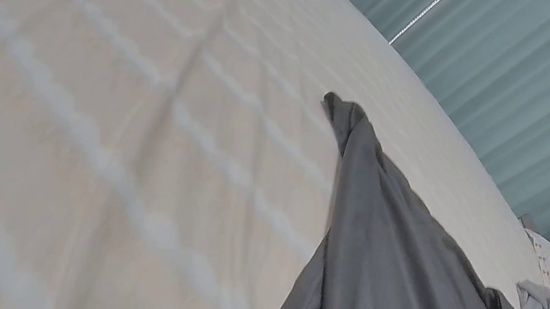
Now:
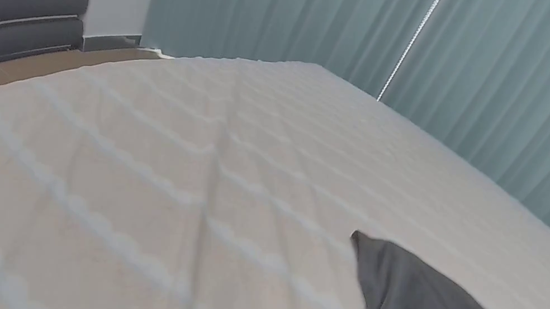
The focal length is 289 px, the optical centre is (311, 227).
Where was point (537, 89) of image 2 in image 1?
[543, 85]
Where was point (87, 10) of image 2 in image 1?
out of view
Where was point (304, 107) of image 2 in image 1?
[314, 16]
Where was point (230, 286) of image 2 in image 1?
[210, 100]
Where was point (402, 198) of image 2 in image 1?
[381, 115]
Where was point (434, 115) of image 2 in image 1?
[437, 77]
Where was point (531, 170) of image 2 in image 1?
[513, 158]
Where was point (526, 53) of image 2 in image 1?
[543, 48]
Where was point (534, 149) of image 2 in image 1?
[521, 140]
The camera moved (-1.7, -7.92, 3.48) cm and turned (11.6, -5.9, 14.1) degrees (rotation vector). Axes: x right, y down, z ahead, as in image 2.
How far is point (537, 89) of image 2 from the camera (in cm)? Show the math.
Match in image 1: (543, 85)
Lens distortion: too large to triangulate
Estimated depth ≈ 110.6 cm
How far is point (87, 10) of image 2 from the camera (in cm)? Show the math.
Match in image 1: out of view, so can't triangulate
Estimated depth ≈ 115.5 cm
